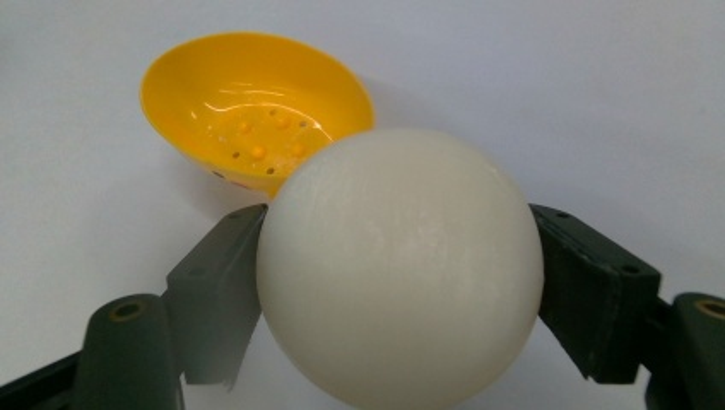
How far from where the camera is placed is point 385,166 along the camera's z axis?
3.07 inches

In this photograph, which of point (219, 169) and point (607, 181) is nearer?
point (219, 169)

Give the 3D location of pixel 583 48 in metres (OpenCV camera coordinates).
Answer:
(0.134, -0.094, 0.223)

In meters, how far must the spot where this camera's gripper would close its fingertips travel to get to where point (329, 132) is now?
0.09

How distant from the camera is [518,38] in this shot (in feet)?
0.77

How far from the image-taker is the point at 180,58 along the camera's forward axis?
194 millimetres

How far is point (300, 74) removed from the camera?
19.1cm

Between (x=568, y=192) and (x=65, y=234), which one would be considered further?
(x=65, y=234)

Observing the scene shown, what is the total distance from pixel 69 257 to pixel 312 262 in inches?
8.33

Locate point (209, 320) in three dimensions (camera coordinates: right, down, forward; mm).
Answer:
(-27, 21, 66)

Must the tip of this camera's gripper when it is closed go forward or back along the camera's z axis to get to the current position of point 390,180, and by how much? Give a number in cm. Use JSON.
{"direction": "back", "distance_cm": 3.7}

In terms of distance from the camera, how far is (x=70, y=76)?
28.8cm

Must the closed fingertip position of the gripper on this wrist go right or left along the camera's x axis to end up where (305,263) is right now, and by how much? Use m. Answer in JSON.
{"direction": "left", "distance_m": 0.020}

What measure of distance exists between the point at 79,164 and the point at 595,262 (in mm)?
291

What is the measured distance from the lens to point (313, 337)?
0.07m

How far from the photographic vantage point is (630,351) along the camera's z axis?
0.224 feet

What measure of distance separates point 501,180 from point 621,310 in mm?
33

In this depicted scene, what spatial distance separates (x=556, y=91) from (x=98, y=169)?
0.29 m

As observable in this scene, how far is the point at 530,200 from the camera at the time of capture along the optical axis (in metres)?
0.18

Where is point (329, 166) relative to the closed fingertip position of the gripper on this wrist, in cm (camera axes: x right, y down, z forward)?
(-1.6, -1.5, -3.2)

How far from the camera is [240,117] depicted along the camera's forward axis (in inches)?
8.03

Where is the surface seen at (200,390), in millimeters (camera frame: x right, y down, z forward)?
(-73, 84, 167)

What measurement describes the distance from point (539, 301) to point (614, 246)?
19mm

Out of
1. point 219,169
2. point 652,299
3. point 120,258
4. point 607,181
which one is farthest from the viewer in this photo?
point 120,258

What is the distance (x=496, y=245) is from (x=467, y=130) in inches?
5.86

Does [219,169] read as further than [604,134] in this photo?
No

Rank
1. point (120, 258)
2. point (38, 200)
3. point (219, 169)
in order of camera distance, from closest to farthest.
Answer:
point (219, 169), point (120, 258), point (38, 200)
